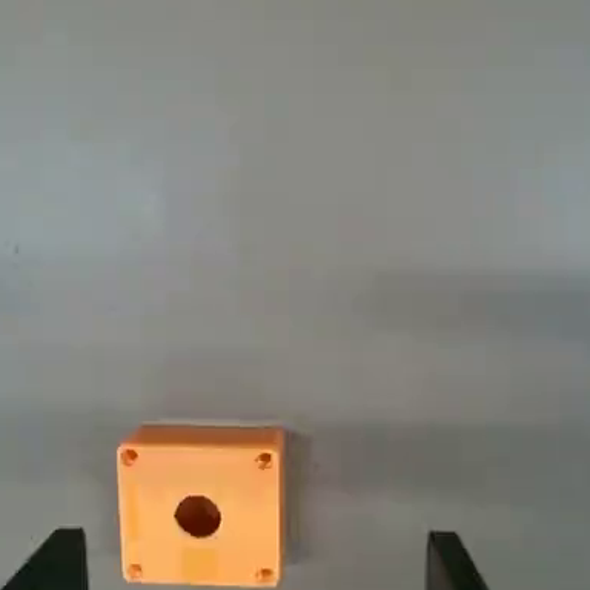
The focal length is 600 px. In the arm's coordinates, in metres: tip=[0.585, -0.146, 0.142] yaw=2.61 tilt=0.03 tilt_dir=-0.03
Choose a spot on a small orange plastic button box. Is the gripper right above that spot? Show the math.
Small orange plastic button box: at (198, 486)
Where the gripper would land: (287, 408)
Offset right in the image ≈ -0.040 m
Offset up in the image ≈ -0.029 m
Image right, in the arm's axes = (cos(yaw), sin(yaw)) = (cos(2.61), sin(2.61)) = (-0.862, 0.507)
Image up, in the arm's axes = (-sin(yaw), cos(yaw)) = (-0.507, -0.862)
Move = offset right · image right + offset up · image up = -0.040 · (-0.862, 0.507) + (-0.029) · (-0.507, -0.862) = (0.049, 0.005) m
Goal = tip + move = (0.585, -0.146) + (0.049, 0.005) = (0.634, -0.141) m
Distance to move = √(0.049² + 0.005²) = 0.049 m
Lined up (within 0.02 m)? 0.049 ≥ 0.02, so no
